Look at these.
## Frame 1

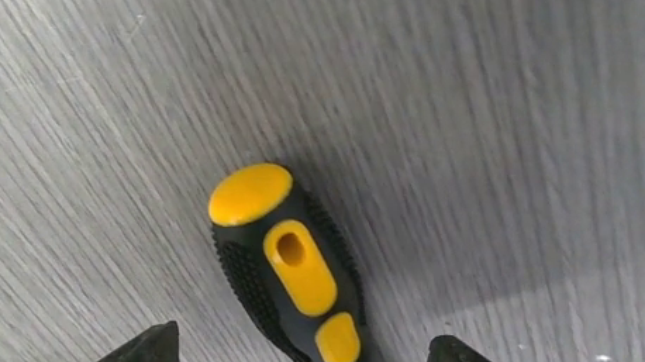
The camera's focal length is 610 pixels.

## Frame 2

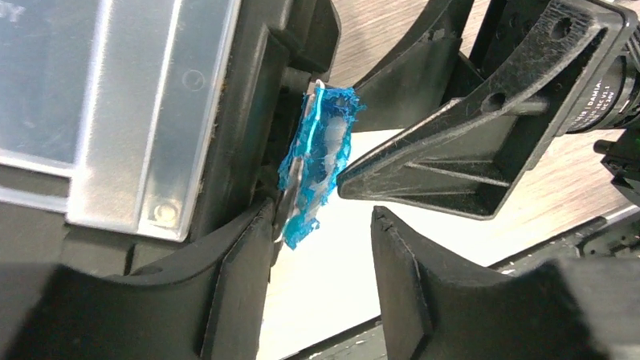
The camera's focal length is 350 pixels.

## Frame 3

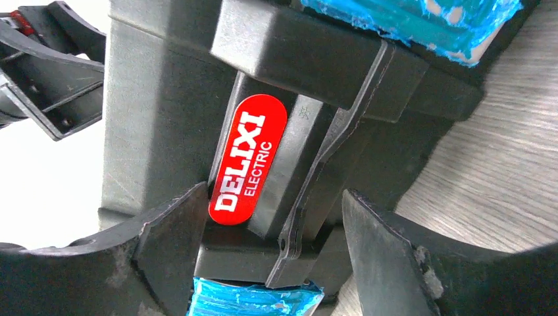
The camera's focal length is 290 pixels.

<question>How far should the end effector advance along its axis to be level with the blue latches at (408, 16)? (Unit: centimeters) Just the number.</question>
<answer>2.3</answer>
